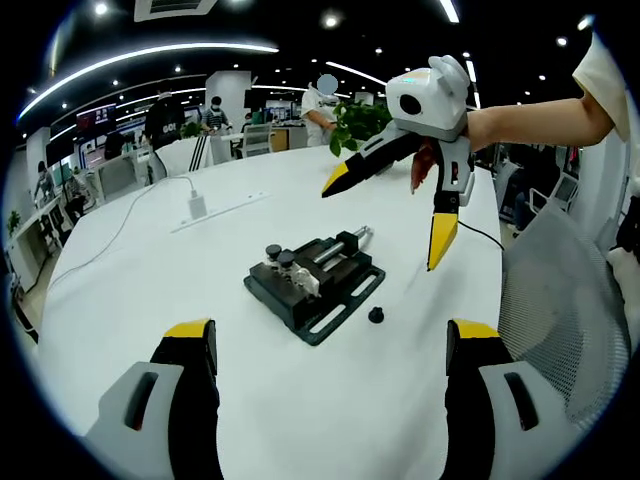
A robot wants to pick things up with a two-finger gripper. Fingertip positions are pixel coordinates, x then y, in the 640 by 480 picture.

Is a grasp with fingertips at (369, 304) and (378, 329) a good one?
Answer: Yes

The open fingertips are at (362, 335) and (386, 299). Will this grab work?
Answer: Yes

